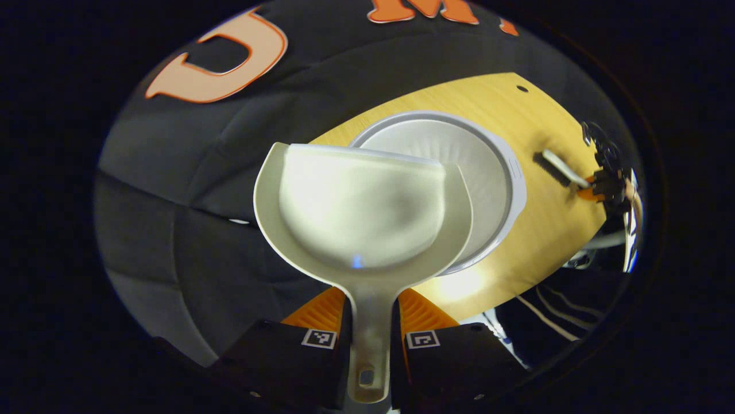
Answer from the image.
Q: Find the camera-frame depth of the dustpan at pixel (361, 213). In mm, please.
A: 161mm or so.
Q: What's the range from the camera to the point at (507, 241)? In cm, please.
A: Depth: 35.6cm.
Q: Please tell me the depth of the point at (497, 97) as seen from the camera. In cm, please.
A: The camera is 41.7cm from the point at (497, 97).
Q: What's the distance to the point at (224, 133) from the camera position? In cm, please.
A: 30.0cm from the camera.
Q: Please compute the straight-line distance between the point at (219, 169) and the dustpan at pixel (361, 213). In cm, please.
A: I'd say 49.4cm.
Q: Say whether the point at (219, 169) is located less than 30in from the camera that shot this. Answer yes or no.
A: yes
